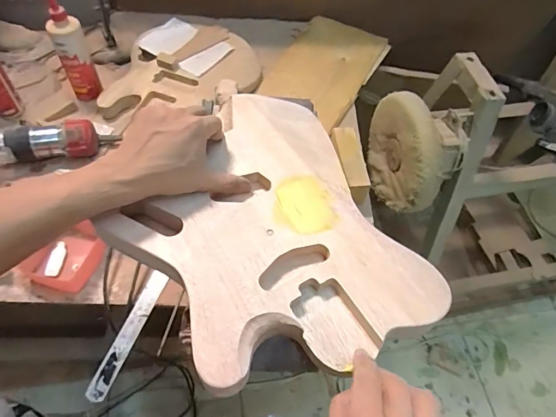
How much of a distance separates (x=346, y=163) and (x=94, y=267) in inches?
20.13

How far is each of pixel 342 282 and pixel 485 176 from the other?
2.535 ft

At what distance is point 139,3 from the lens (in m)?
1.250

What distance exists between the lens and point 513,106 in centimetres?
117.7

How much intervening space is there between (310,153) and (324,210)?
8.9cm

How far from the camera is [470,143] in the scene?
913 mm

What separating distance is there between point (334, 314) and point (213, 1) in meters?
1.156

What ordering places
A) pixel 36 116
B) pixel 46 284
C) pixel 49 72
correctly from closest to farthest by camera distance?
pixel 46 284
pixel 36 116
pixel 49 72

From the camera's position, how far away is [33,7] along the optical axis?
1.028m

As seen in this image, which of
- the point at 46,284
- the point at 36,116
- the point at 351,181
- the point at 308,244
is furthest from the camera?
the point at 36,116

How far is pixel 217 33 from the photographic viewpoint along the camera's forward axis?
1058mm

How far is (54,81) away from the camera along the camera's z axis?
97.7 cm

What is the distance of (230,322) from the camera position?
379mm

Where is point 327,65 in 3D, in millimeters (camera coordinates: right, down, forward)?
(129, -372, 1054)

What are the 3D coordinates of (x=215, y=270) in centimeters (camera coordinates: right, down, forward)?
(-6.3, 6.2, 40.8)

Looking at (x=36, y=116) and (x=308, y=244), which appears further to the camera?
(x=36, y=116)

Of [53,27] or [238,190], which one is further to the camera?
[53,27]

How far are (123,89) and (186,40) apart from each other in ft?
0.731

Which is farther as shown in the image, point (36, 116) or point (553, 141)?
point (553, 141)

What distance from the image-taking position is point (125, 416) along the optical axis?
122.3cm

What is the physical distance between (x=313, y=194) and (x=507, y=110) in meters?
0.979

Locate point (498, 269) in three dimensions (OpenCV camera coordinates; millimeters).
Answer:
(752, 207, 1379)

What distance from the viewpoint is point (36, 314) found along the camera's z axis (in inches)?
53.78
